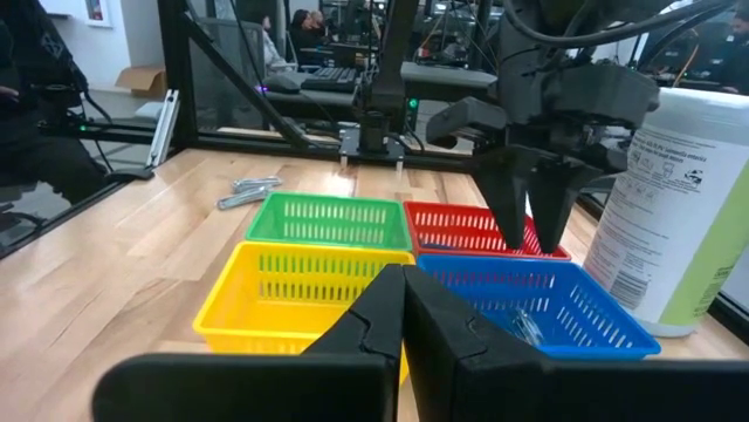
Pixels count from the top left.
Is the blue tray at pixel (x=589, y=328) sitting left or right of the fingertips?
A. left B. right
B
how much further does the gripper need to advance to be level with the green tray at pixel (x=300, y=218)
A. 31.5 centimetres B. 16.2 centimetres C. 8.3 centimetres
A
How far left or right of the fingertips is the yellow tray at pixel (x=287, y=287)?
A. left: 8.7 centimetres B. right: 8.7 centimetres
A
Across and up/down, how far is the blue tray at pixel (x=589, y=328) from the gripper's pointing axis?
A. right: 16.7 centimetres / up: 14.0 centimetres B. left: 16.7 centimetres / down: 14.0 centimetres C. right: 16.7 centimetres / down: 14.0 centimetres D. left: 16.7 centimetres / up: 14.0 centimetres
C
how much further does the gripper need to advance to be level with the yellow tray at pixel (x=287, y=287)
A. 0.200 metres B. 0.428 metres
A
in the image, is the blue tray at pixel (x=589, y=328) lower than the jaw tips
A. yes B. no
A
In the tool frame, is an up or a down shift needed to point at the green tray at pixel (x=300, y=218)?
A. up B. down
B
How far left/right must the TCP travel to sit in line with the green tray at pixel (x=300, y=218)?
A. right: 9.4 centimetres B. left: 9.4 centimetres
B
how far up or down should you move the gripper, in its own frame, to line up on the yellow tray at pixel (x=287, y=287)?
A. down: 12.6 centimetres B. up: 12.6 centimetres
A
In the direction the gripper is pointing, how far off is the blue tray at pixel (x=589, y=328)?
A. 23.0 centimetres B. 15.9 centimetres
B
